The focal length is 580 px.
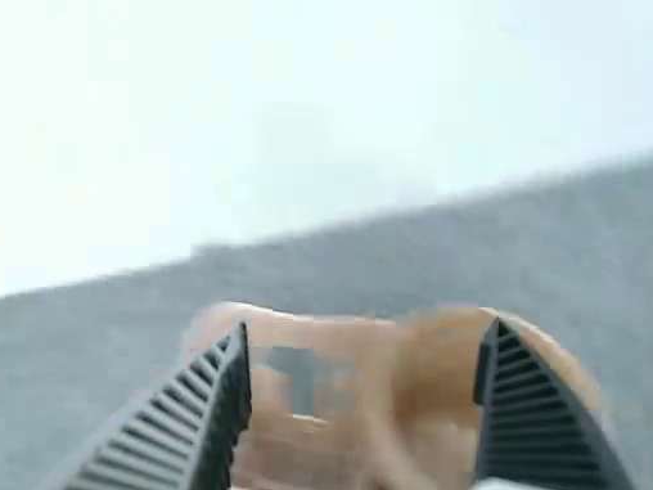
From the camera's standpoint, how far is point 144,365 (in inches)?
15.00

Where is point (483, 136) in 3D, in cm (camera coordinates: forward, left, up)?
(43.1, -11.6, 7.9)

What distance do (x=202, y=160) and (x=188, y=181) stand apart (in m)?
0.021

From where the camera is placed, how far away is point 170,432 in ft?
0.303

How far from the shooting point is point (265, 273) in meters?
0.417

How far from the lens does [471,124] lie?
16.46 inches

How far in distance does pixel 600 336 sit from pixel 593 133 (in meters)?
0.166

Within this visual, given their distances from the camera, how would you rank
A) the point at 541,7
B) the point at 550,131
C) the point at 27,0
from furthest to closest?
1. the point at 550,131
2. the point at 541,7
3. the point at 27,0

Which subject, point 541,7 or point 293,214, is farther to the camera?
point 293,214

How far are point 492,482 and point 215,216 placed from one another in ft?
1.201

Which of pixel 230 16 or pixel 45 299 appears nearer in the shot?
pixel 230 16

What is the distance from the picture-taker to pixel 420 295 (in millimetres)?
401

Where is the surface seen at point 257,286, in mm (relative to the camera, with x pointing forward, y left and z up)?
(411, 49, -29)

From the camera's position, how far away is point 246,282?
1.354ft

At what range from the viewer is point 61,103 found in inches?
12.94

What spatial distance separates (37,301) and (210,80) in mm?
202

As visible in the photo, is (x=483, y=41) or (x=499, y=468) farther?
(x=483, y=41)

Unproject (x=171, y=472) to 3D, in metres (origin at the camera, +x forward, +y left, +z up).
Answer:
(0.084, 0.023, -0.033)

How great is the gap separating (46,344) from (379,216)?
25.1cm

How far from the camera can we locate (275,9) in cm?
31.7

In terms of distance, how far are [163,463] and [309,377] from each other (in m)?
0.296

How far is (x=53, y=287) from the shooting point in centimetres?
41.2

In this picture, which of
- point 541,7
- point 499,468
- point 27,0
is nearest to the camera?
point 499,468
